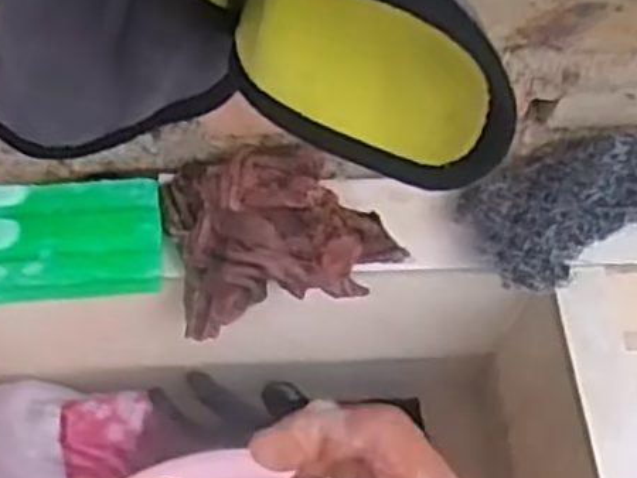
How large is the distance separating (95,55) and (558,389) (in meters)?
0.357

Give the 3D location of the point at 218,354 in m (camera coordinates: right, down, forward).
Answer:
(-0.069, 0.079, 0.627)

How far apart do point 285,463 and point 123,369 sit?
0.355 metres

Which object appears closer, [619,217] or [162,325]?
[619,217]

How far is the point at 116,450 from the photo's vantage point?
0.590 m

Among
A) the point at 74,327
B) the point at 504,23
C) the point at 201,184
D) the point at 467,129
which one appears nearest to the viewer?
the point at 467,129

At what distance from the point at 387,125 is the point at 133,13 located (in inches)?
3.74

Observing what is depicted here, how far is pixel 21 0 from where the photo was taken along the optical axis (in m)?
0.295

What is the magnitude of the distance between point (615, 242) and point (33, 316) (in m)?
0.375

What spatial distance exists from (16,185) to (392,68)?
30.6 cm

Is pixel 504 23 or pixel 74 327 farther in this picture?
pixel 74 327

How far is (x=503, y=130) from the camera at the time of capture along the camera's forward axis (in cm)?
28.1

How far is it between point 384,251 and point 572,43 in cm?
15.5

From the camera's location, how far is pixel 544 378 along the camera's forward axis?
57.7cm

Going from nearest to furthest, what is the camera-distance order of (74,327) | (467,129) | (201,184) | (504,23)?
(467,129) → (504,23) → (201,184) → (74,327)

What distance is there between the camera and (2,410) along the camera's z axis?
59.0cm

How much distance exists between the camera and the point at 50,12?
29.9cm

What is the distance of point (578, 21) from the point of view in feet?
1.627

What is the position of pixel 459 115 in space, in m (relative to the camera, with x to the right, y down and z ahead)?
(0.044, -0.038, 0.296)

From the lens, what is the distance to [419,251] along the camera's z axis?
56.1 cm

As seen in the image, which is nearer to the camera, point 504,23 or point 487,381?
point 504,23

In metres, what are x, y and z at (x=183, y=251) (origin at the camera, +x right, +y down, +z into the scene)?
(-0.079, 0.007, 0.535)

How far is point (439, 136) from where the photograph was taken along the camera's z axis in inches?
11.84
